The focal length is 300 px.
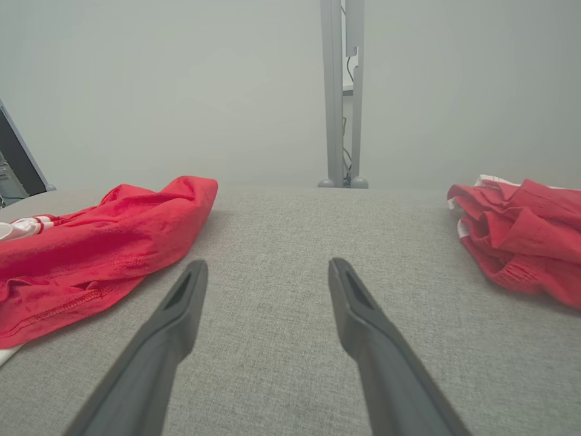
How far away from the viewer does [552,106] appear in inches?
21.95

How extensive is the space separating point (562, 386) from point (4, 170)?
2.137 meters

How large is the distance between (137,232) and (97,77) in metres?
0.713

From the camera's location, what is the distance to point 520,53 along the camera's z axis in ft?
1.748

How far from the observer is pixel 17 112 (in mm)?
849

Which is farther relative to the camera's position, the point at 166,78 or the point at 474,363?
the point at 166,78

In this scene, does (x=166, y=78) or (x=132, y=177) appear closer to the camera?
(x=166, y=78)

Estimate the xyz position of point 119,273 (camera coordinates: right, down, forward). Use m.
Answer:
(-0.135, 0.044, 0.224)

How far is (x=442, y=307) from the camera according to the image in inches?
8.12

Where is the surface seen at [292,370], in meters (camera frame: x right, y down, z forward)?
(0.001, 0.091, 0.173)

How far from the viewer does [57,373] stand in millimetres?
183

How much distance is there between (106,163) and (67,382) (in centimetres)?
84.9

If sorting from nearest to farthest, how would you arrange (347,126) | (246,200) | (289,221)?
(289,221), (246,200), (347,126)

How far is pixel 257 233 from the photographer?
30.7 centimetres

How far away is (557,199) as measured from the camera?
0.197m

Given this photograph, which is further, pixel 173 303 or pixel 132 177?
pixel 132 177

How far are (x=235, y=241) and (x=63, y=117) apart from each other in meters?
0.852

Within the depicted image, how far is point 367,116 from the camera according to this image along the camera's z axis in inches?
25.58

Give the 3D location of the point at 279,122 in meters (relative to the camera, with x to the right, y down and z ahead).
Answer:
(-0.025, -0.212, 0.686)

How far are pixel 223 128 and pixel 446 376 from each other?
2.245ft

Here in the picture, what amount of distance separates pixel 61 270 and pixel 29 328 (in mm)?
48

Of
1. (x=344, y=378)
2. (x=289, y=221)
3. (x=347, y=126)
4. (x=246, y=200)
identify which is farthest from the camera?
(x=347, y=126)

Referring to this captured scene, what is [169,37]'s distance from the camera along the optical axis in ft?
2.121
